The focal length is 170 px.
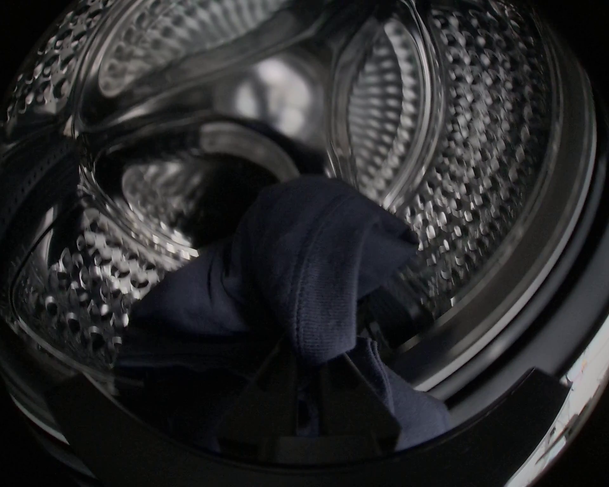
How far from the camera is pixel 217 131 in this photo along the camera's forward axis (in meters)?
0.126

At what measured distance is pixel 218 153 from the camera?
144 mm

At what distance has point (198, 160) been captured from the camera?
14.3 cm

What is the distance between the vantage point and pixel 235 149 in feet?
0.469

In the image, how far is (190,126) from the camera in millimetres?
113

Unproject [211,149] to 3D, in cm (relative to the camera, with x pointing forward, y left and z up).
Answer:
(13.8, 9.4, 9.4)

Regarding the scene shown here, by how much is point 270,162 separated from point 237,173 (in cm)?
3.9

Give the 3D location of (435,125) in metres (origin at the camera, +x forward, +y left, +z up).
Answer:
(0.187, -0.213, 0.193)

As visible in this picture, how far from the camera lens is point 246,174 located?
0.164 m

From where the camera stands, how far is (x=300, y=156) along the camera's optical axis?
0.523 feet

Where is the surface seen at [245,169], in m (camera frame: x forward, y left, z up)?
(0.159, 0.063, 0.078)

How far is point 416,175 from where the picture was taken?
0.233 metres

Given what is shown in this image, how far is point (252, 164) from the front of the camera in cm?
15.6
